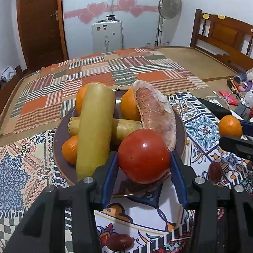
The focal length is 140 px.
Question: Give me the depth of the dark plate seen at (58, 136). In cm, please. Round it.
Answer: 19 centimetres

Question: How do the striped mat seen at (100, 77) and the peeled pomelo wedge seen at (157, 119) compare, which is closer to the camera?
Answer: The peeled pomelo wedge

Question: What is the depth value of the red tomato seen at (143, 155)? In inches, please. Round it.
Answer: 4 inches

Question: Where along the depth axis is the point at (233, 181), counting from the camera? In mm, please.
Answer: 137 millimetres

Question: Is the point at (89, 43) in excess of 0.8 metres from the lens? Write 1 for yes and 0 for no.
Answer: 1

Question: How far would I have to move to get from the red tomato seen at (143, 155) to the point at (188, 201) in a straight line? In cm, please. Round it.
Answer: 5 centimetres

